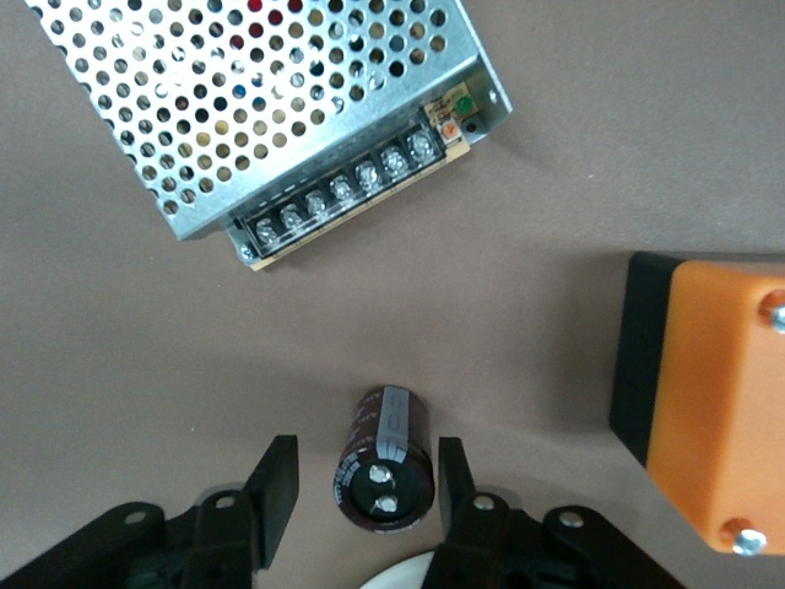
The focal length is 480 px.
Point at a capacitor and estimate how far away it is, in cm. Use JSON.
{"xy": [383, 487], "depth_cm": 13.5}
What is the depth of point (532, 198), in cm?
16.3
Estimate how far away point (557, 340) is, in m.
0.173
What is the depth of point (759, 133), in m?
0.156
